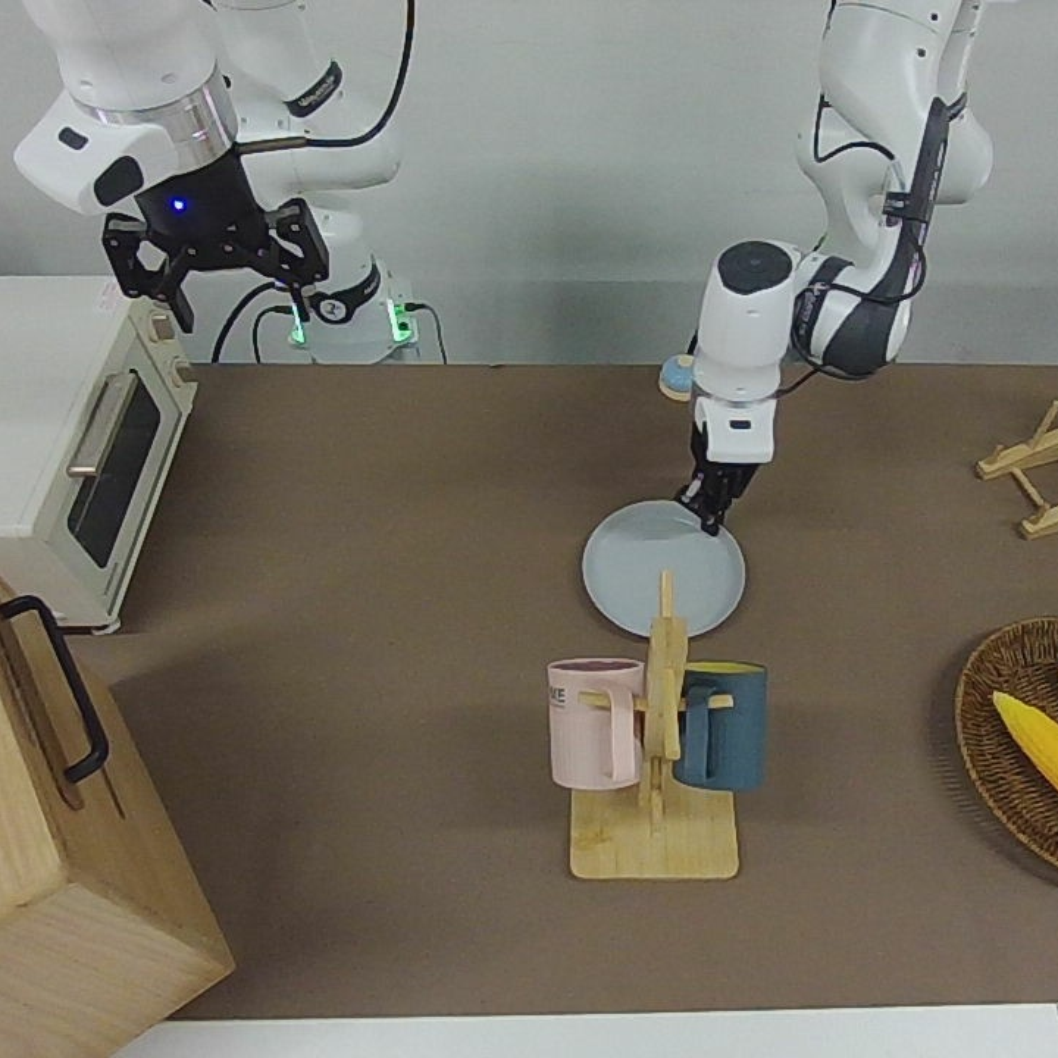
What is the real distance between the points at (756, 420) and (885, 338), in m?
0.14
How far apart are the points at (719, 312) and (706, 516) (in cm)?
26.6
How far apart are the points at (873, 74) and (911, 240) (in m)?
0.15
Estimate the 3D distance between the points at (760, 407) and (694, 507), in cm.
14.3
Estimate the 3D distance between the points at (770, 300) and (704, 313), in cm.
6.7
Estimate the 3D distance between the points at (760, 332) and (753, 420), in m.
0.10
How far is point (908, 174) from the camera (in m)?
0.83
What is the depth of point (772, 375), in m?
0.88
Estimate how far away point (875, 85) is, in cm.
82.0
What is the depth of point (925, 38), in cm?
80.9
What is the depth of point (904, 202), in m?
0.84
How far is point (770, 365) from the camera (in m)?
0.86
